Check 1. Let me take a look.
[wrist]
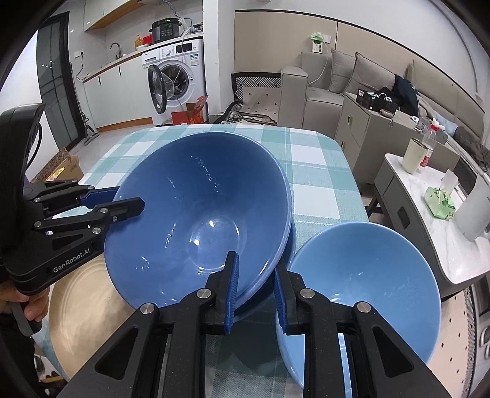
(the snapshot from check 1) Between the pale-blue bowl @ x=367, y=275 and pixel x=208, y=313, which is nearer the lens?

pixel x=208, y=313

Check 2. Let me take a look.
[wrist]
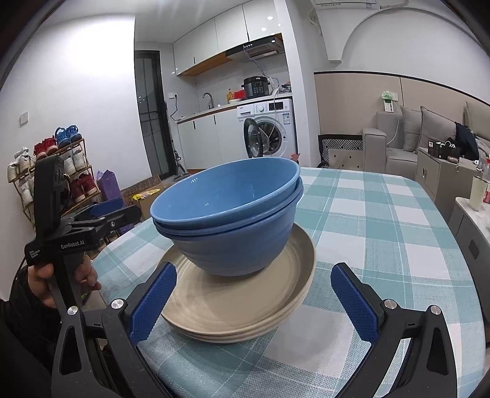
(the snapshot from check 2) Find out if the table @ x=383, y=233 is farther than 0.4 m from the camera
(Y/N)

N

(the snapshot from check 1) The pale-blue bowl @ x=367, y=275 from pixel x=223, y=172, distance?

0.195 m

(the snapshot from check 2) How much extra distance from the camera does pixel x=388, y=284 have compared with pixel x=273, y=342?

0.029 m

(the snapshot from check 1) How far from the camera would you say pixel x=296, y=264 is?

0.137 m

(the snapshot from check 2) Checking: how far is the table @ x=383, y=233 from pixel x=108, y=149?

1.907 m

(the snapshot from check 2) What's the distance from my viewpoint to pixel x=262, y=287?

0.195 m

